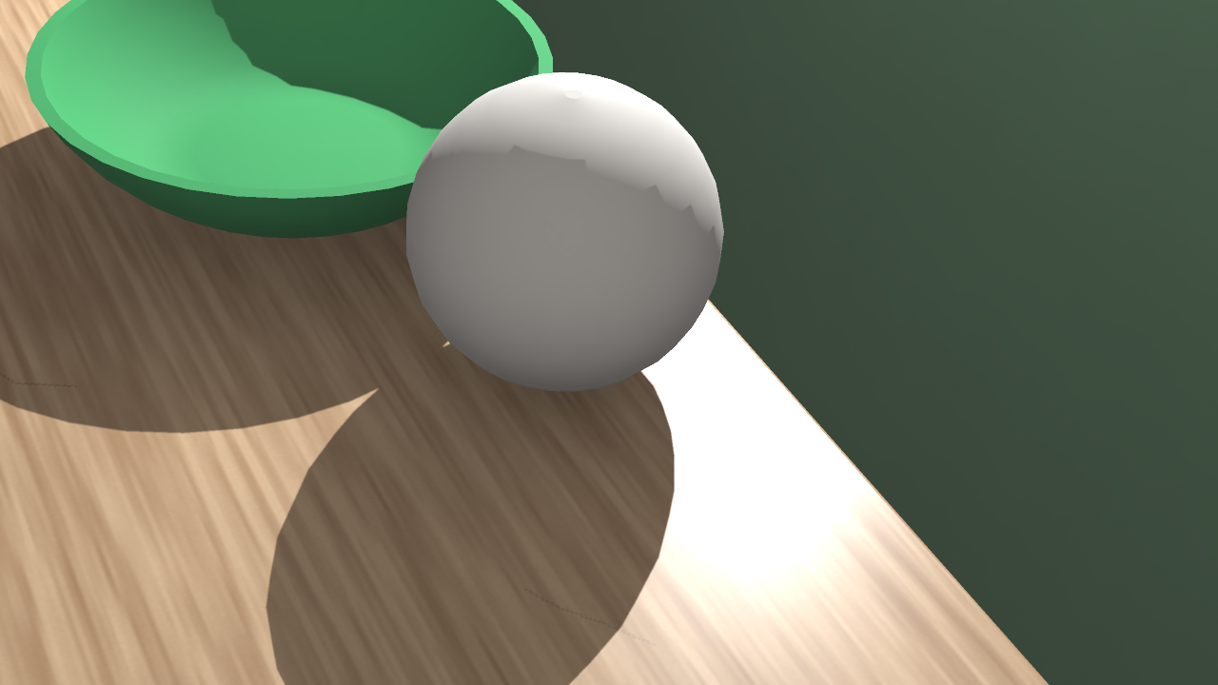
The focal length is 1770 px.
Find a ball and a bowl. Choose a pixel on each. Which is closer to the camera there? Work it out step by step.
Ball: at (564, 232), depth ≈ 28.8 cm
Bowl: at (272, 100), depth ≈ 39.3 cm
Compare the depths: 28.8 < 39.3
Closer: ball
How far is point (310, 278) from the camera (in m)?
0.349
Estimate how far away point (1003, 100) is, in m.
0.711
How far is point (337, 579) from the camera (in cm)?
28.5
